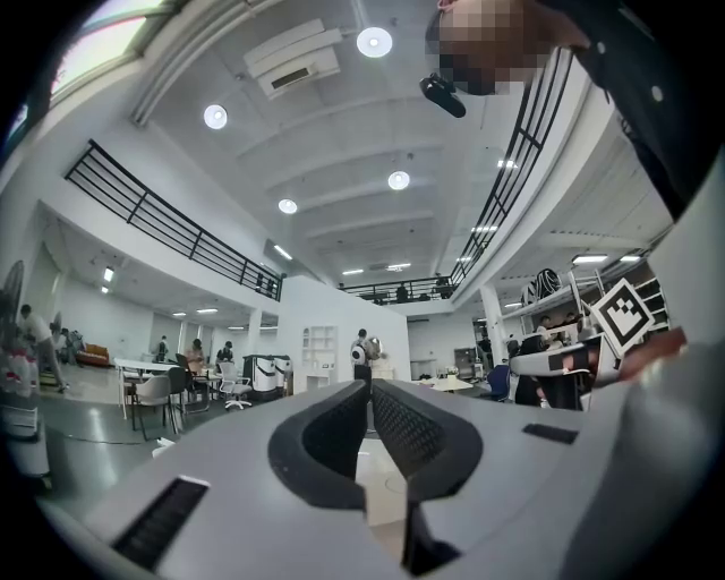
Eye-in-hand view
**Question:** The spot at pixel (433, 317) — depth? Reply in plain English.
**Answer:** Looks like 5.85 metres.

**Question:** Between the spot at pixel (367, 179) and the spot at pixel (385, 216), which is nearer the lens? Reply in plain English.
**Answer:** the spot at pixel (367, 179)

**Question:** Compute the depth of the spot at pixel (502, 358) in camera coordinates. Reply in plain English.
**Answer:** About 2.57 metres from the camera.

**Question:** what depth is the spot at pixel (244, 305) at
Reply in plain English.
**Answer:** Around 3.97 metres.

**Question:** Estimate how far the spot at pixel (454, 338) lies from the spot at pixel (502, 358) in the physical scene. Reply in plain English.
**Answer:** About 3.03 metres apart.

**Question:** How far off is the spot at pixel (215, 289) from whoever took this picture? Reply in plain English.
**Answer:** I'd estimate 3.15 metres.

**Question:** Estimate how far from the lens the spot at pixel (454, 338) is. Reply in plain English.
**Answer:** That's 5.51 metres.

